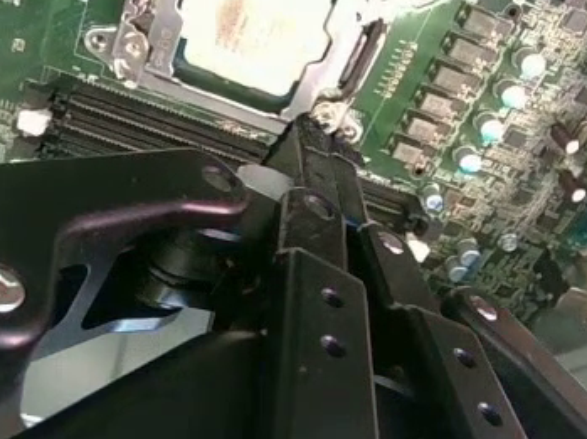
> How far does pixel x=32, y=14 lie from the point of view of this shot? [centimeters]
21.6
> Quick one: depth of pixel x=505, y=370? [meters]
0.108
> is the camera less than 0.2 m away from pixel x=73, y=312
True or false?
true
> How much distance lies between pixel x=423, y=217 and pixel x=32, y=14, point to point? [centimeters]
15.5
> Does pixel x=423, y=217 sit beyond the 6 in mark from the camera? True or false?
true
